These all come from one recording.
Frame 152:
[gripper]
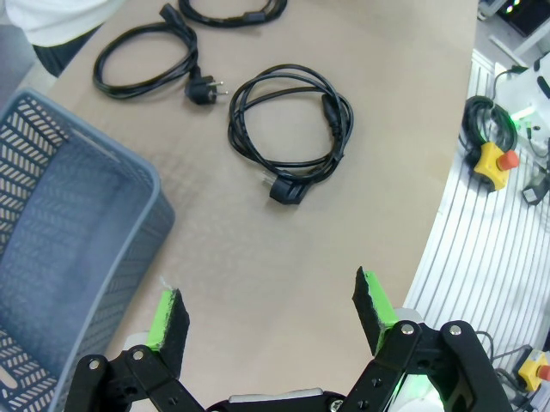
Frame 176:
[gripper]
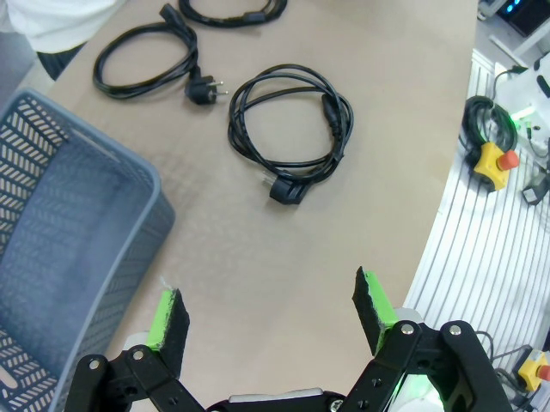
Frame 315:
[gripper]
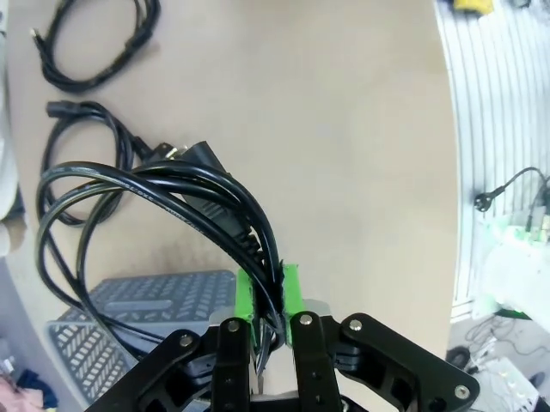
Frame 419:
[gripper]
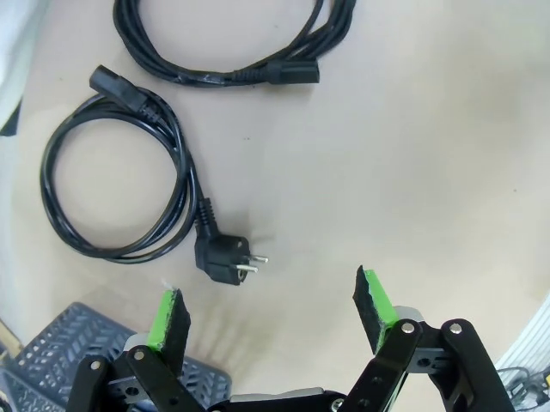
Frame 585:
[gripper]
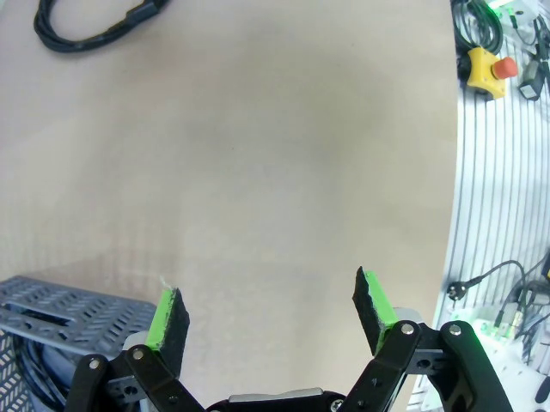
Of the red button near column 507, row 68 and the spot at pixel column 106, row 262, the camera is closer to the spot at pixel column 106, row 262.
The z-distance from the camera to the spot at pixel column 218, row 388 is 30.6 centimeters.
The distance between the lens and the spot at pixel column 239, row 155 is 28.9 centimeters.
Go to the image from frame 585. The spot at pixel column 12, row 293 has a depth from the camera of 21.3 centimeters.
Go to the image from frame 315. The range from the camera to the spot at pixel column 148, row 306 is 29.0 centimeters.
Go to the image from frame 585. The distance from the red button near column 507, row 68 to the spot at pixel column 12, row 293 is 73.4 centimeters.
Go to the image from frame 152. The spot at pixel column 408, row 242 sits 38.6 centimeters from the camera.
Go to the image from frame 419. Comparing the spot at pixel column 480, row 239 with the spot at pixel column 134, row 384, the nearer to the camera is the spot at pixel column 134, row 384.
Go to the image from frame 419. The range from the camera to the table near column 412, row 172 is 22.2 centimeters.
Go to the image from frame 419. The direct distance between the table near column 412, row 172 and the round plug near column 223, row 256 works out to 15.6 centimeters.
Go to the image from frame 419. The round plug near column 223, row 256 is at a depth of 22.1 centimeters.
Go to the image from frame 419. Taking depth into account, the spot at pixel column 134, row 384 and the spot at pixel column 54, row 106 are 24.8 centimeters apart.
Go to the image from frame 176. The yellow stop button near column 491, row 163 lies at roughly 53.4 centimeters from the camera.
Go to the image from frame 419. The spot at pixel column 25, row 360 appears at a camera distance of 18.2 centimeters.
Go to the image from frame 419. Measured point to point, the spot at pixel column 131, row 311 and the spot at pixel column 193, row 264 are 9.6 centimeters apart.
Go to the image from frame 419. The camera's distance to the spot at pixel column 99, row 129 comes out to 22.1 centimeters.
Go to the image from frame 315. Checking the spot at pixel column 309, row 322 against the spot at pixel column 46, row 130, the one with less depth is the spot at pixel column 309, row 322.
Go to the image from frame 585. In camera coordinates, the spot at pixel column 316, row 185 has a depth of 30.2 centimeters.
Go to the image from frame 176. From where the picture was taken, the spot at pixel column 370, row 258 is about 37.7 centimeters away.
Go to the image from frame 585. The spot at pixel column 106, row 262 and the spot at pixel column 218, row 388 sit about 18.3 centimeters from each other.
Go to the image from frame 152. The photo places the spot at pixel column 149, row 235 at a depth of 27.4 centimeters.
